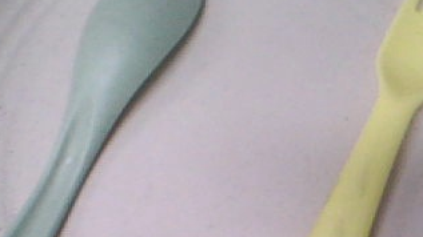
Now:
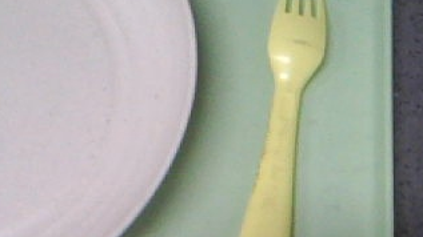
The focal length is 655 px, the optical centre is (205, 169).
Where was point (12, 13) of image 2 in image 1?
[322, 48]
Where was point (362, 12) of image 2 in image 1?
out of view
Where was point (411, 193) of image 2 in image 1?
out of view
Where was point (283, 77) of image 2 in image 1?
out of view
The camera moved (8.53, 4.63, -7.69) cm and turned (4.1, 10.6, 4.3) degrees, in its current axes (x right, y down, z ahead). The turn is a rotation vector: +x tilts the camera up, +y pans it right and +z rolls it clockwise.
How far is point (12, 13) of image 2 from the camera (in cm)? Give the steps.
Same point in image 1: (322, 48)
Lens distortion: small
Without the rotation = (322, 48) rotated by (-4.1, -10.6, -4.3) degrees = (192, 94)
Shift in x = 192 - 12 = 180 px
Pixels from centre = 192 - 205 = -13 px
Depth = (focal length × move right - pixels from centre × move ahead) / shift = (655 × 8.53 - (-13) × (-7.69)) / 180 = (5587.15 - 99.97) / 180 = 5487.18 / 180 = 30.5 cm
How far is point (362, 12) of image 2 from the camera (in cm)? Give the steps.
Same point in image 1: out of view, so can't triangulate
Depth ≈ 31.1 cm
